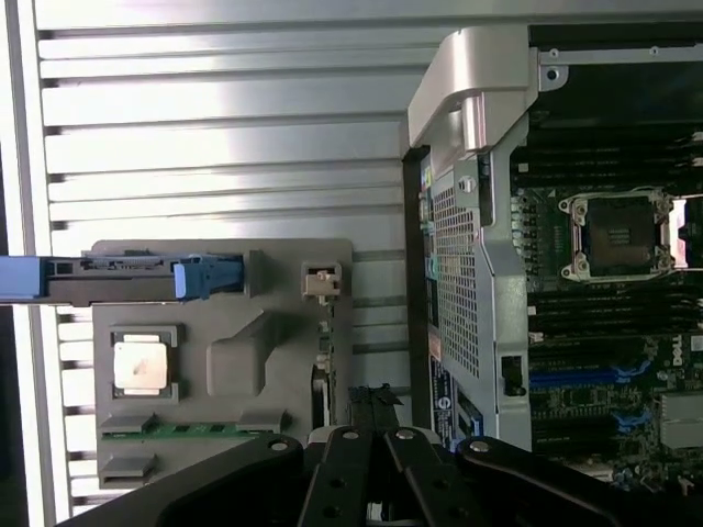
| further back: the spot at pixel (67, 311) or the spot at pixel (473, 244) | the spot at pixel (67, 311) |
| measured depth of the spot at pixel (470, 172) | 22.0 cm |
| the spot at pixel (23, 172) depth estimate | 36.4 cm |
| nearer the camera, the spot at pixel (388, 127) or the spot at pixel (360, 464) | the spot at pixel (360, 464) |
